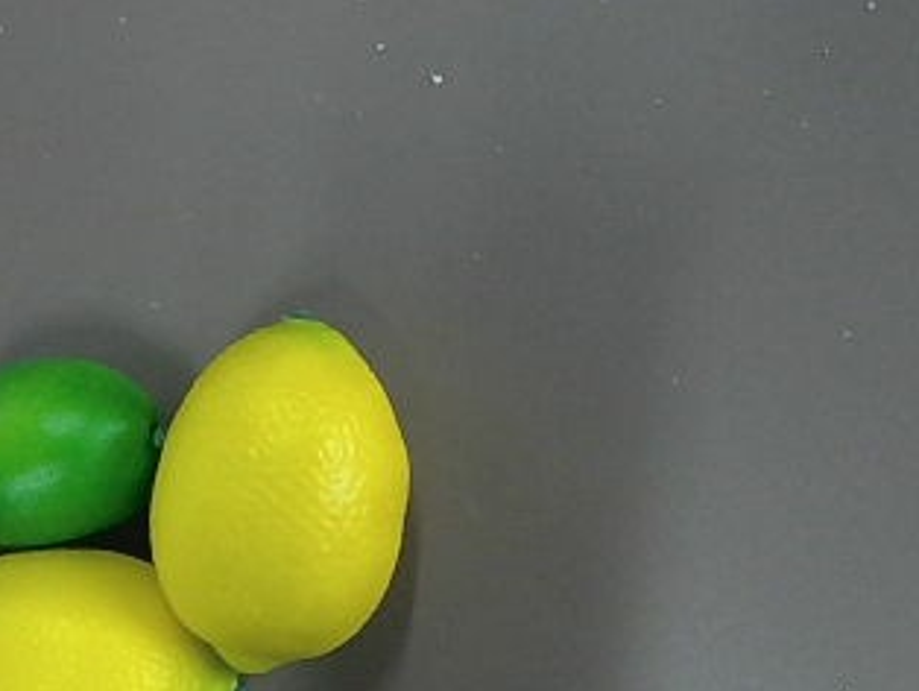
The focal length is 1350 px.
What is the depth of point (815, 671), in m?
0.36
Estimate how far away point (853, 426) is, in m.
0.36
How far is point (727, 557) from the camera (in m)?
0.36
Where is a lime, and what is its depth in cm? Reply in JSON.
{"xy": [39, 452], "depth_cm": 36.4}
